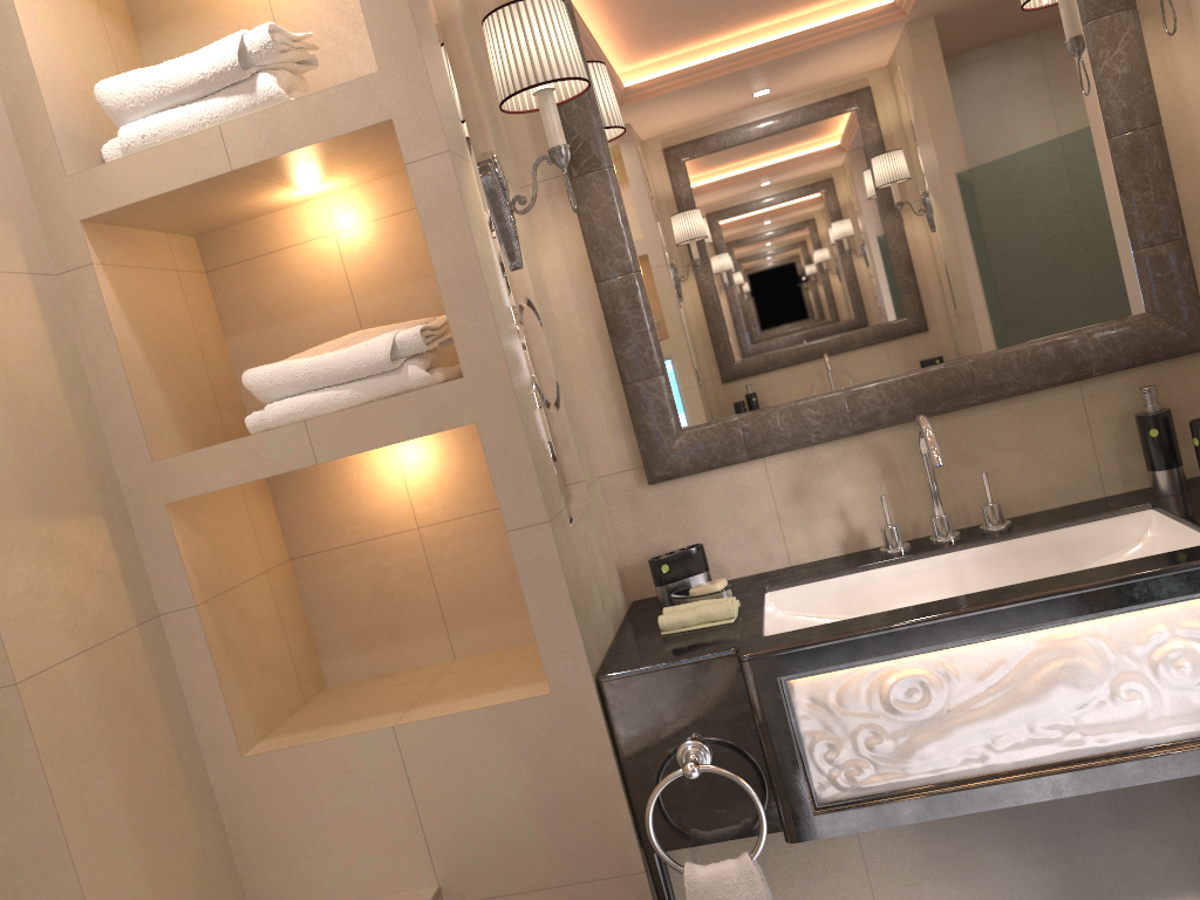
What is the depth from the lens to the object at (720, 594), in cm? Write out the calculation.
Edge pixels: (670, 598), (732, 589)
Physical size parallel to the image plane ≈ 12.4 cm
Size in the image = √((732 - 670)² + (598 - 589)²) = 63 px
Focal length ≈ 1040 px
Depth = focal length · physical size / size in the image = 1040 · 12.4 / 63 = 204.7 cm
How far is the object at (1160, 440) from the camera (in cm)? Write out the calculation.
Edge pixels: (1146, 386), (1170, 495)
Physical size parallel to the image plane ≈ 21.4 cm
Size in the image = √((1170 - 1146)² + (495 - 386)²) = 112 px
Depth = focal length · physical size / size in the image = 1040 · 21.4 / 112 = 198.7 cm
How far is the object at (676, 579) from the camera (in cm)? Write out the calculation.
Edge pixels: (653, 583), (709, 566)
Physical size parallel to the image plane ≈ 12.0 cm
Size in the image = √((709 - 653)² + (583 - 566)²) = 59 px
Depth = focal length · physical size / size in the image = 1040 · 12.0 / 59 = 211.5 cm
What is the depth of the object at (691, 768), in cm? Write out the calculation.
Edge pixels: (684, 741), (684, 872)
Physical size parallel to the image plane ≈ 22.0 cm
Size in the image = 872 - 741 = 131 px
Depth = focal length · physical size / size in the image = 1040 · 22.0 / 131 = 174.7 cm
